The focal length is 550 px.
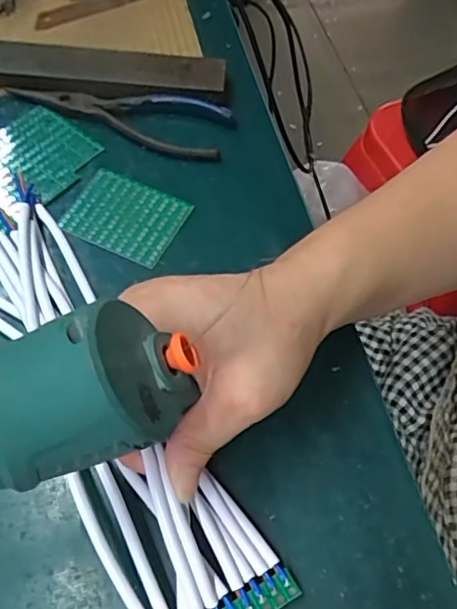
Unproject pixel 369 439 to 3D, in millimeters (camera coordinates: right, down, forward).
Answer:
(77, 74, 288)

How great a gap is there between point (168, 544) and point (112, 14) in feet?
1.35

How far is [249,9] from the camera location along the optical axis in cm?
68.9

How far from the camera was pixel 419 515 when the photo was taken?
266 millimetres

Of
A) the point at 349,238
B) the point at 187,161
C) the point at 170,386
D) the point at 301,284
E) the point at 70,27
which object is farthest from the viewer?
the point at 70,27

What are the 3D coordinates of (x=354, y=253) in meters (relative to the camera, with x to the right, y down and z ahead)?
(0.059, -0.022, 0.264)

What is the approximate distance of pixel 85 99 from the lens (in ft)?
1.36

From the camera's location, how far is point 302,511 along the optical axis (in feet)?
0.88

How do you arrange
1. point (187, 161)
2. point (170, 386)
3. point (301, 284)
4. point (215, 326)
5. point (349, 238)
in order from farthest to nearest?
point (187, 161) > point (349, 238) > point (301, 284) > point (215, 326) > point (170, 386)

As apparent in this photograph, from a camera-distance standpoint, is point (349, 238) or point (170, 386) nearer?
point (170, 386)

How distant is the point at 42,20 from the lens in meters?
0.47

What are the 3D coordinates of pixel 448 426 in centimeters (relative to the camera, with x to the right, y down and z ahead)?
(15.2, 8.6, 36.8)

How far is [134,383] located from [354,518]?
17.0 cm

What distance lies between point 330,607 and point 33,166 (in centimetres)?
32.8

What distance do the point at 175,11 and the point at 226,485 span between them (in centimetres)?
38.0

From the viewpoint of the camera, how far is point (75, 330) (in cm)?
14.7

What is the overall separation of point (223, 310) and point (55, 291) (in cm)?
14.7

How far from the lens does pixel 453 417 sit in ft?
1.21

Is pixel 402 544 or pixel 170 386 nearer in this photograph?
pixel 170 386

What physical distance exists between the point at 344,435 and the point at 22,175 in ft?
0.88

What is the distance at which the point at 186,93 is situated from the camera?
41.1cm

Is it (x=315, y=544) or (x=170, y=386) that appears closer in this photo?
(x=170, y=386)

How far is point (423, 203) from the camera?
0.29 meters
